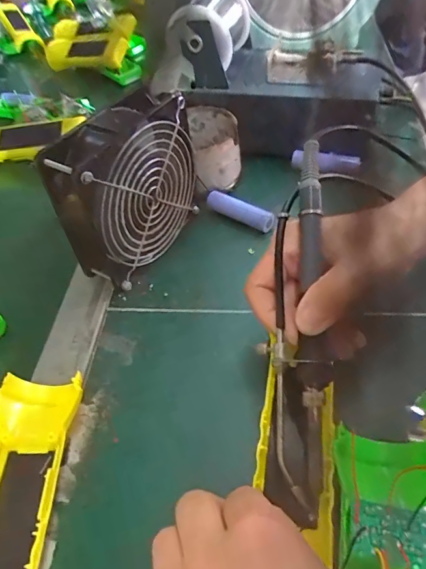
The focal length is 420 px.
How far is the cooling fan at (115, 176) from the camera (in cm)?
33.6
